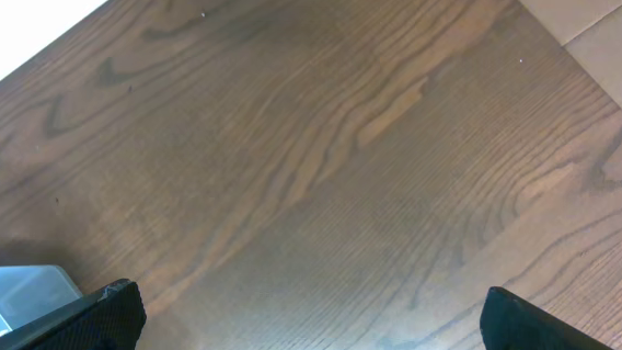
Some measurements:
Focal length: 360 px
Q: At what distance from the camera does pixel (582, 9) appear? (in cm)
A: 44.4 centimetres
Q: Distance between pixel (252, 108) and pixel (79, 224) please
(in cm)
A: 24.8 centimetres
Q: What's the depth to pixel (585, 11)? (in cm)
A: 44.4 centimetres
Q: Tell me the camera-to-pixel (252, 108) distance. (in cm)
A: 43.1 centimetres
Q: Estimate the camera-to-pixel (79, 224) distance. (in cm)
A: 41.5 centimetres
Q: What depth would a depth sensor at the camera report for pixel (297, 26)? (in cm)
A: 44.4 centimetres
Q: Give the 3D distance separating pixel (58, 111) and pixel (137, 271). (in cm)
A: 22.1 centimetres
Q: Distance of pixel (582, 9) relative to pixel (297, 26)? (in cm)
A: 35.3 centimetres
